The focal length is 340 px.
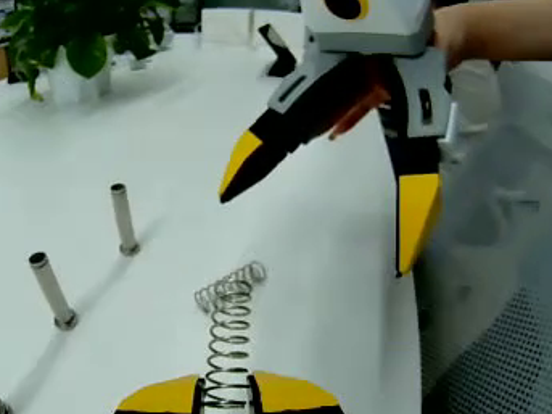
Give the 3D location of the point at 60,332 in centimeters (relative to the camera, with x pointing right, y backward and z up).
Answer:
(-13.8, -17.9, -8.3)

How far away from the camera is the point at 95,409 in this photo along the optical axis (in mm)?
143

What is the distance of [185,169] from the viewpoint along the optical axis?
0.372m

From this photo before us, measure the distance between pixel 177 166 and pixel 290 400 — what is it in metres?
0.329

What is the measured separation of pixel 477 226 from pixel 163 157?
34.7 centimetres

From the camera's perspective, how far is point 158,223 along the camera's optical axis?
28.8 centimetres

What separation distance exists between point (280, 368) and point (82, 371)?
0.120 m

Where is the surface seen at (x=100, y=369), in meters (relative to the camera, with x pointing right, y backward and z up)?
(-0.100, -0.165, -0.097)

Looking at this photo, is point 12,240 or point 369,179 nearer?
point 12,240

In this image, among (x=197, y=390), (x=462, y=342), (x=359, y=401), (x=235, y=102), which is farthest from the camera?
(x=235, y=102)

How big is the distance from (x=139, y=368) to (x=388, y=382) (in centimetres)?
15.2

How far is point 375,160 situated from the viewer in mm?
443

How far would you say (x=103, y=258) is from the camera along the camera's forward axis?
24.3 cm

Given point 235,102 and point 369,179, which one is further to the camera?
point 235,102

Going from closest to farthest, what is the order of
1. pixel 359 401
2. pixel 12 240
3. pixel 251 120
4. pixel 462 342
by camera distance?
pixel 359 401, pixel 462 342, pixel 12 240, pixel 251 120

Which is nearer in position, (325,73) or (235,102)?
(325,73)

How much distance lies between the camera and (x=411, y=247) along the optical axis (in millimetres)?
155

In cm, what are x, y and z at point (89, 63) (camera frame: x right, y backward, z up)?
(-31.0, -48.5, 25.3)

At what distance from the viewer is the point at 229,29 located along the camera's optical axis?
129.3 cm

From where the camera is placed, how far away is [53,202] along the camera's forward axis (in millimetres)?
297

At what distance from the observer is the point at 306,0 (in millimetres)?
183

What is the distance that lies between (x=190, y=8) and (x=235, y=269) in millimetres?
6040

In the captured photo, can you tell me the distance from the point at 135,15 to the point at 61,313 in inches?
21.89
